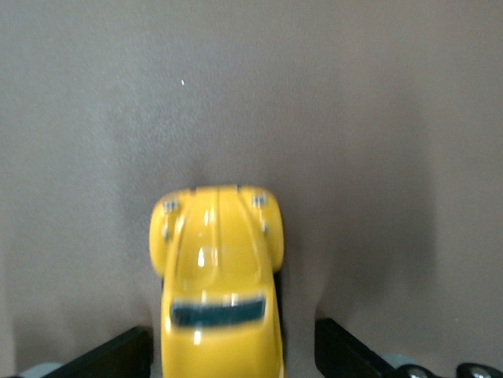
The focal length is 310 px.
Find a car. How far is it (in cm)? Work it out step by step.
Position in the image: (215, 238)
Opposite edges: (162, 283), (273, 281)
Size in the image = sqrt((273 - 162)**2 + (283 - 281)**2) = 111 px
Physical size ~ 3.7 cm
Depth = focal length * physical size / size in the image = 310 * 3.7 / 111 = 10.3 cm
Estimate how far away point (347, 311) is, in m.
0.130
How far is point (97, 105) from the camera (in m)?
0.117
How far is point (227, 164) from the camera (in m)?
0.123
